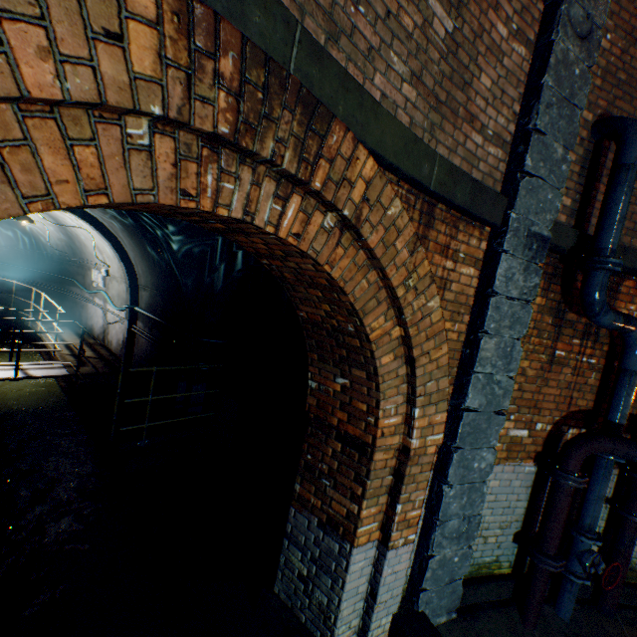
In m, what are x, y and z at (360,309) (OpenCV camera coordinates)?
(0.32, -0.07, 2.41)

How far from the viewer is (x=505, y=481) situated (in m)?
3.83

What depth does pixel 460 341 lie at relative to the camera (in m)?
3.18

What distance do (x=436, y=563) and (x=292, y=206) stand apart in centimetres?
374

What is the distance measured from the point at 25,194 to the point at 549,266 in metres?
4.36

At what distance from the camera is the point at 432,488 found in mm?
3281

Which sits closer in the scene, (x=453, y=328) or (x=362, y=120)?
(x=362, y=120)

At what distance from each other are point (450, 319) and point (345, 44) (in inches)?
90.3

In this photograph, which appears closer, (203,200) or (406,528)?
(203,200)

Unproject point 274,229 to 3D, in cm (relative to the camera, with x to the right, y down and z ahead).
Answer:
(-25, -49, 177)

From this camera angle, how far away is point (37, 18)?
82cm

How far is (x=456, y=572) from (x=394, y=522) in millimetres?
1247

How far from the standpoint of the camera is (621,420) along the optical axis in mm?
3689

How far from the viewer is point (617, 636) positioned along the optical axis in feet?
12.8

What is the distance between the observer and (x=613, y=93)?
138 inches

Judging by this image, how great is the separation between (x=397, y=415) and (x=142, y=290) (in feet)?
24.9

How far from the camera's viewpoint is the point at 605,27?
11.0 feet

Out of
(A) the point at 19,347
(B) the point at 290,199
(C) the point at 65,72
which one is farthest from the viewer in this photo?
(A) the point at 19,347

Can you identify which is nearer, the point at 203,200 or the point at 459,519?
the point at 203,200

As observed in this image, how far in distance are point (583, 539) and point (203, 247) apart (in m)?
6.95

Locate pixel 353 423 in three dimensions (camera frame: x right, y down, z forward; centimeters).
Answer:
(33, 99, 299)

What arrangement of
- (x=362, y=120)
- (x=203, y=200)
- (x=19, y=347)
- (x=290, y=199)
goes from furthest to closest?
(x=19, y=347)
(x=362, y=120)
(x=290, y=199)
(x=203, y=200)

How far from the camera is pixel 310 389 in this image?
3336 millimetres
